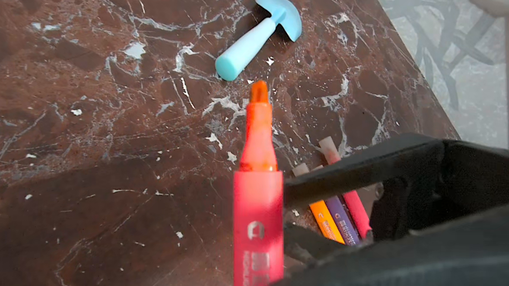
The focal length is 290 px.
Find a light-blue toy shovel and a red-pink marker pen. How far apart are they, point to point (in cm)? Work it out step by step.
Light-blue toy shovel: at (237, 55), depth: about 29.4 cm
Red-pink marker pen: at (257, 180), depth: about 8.2 cm
Offset across the image: about 10.4 cm
Depth offset = 29.4 - 8.2 = 21.2 cm
Distance = sqrt(offset across the image^2 + depth offset^2) = sqrt(10.4^2 + 21.2^2) = 23.6 cm
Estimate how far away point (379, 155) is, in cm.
11.2
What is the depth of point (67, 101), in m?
0.215
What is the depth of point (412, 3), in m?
0.649
